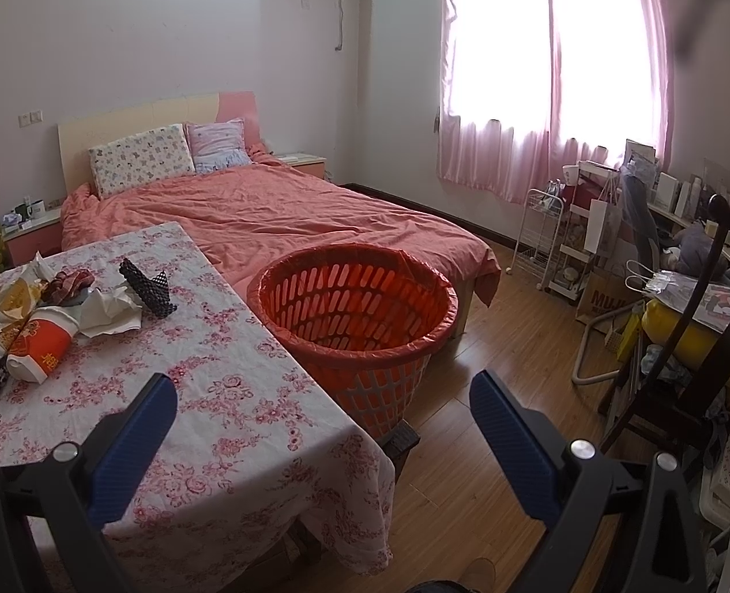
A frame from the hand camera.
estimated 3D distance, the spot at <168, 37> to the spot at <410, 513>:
2.94 meters.
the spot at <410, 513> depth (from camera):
0.86 meters.
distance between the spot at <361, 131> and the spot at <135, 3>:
2.36 meters.
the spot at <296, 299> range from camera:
0.57 meters.
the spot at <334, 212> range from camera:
1.50 meters.
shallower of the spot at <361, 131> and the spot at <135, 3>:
The spot at <135, 3>.
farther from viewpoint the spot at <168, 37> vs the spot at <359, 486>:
The spot at <168, 37>.
